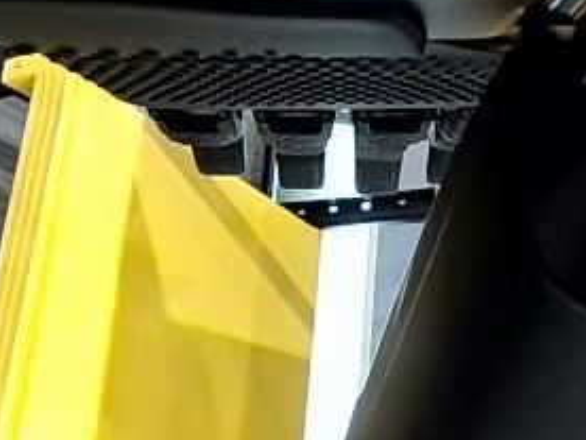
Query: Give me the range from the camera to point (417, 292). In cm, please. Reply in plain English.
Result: The camera sees point (417, 292) at a depth of 6.9 cm.
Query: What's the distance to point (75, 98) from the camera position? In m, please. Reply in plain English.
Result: Looking through the camera, point (75, 98) is about 0.565 m away.
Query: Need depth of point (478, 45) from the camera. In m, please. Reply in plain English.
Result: Point (478, 45) has a depth from the camera of 0.073 m.
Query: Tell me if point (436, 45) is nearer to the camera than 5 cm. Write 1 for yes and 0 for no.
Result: 0
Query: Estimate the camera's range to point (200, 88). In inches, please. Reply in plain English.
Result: Point (200, 88) is at a depth of 3.9 in.
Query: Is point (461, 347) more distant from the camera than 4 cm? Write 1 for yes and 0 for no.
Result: 1
